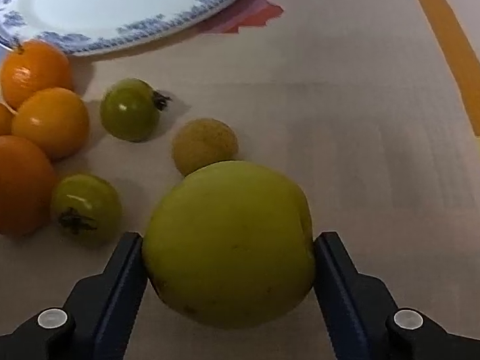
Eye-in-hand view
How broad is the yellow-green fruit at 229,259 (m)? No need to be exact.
0.04 m
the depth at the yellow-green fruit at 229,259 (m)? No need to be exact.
0.09 m
